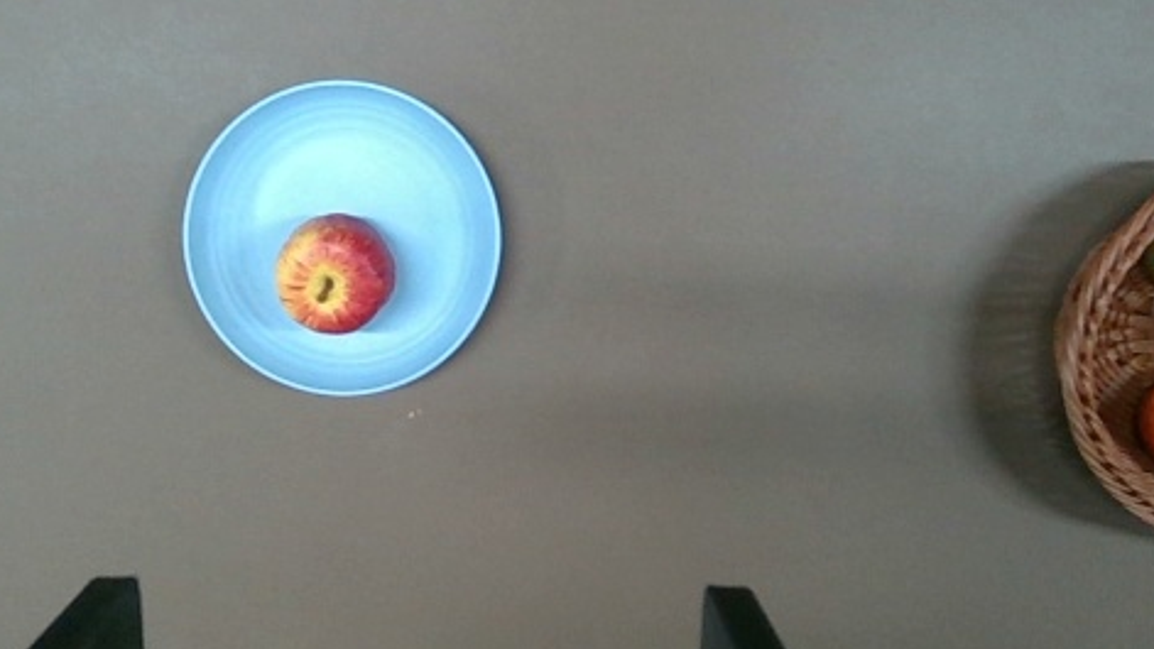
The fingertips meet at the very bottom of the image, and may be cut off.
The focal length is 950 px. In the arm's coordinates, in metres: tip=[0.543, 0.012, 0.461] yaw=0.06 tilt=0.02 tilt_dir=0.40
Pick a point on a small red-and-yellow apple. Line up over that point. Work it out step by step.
Small red-and-yellow apple: pixel (336, 260)
Going straight down, the gripper lands at: (457, 322)
Offset right in the picture ≈ -0.070 m
Offset up in the picture ≈ 0.043 m
Picture right, in the arm's axes = (cos(yaw), sin(yaw)) = (cos(0.06), sin(0.06)) = (0.998, 0.060)
Picture up, in the arm's axes = (-sin(yaw), cos(yaw)) = (-0.060, 0.998)
Move = offset right * picture right + offset up * picture up = -0.070 * (0.998, 0.060) + 0.043 * (-0.060, 0.998) = (-0.072, 0.039) m
New position = tip + move = (0.543, 0.012) + (-0.072, 0.039) = (0.471, 0.051) m
Length of the move = sqrt((-0.072)^2 + 0.039^2) = 0.082 m
Lined up before the move (within 0.02 m)? 0.082 >= 0.02, so no
